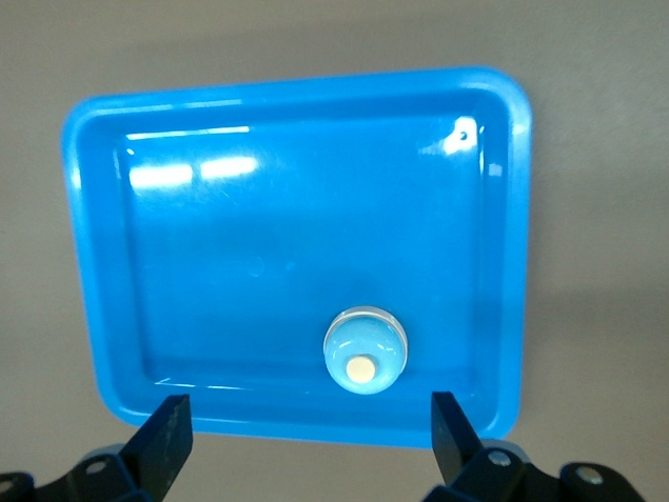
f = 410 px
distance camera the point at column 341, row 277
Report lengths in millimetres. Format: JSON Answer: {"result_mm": 317}
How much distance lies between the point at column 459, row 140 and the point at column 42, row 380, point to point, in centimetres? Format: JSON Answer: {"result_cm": 43.3}
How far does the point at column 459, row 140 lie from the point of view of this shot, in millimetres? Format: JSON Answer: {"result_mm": 284}
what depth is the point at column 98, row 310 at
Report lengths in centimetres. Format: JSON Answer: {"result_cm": 32.3}
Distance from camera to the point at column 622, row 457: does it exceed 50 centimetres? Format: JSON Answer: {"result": false}
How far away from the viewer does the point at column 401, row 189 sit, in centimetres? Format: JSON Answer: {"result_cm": 29.7}
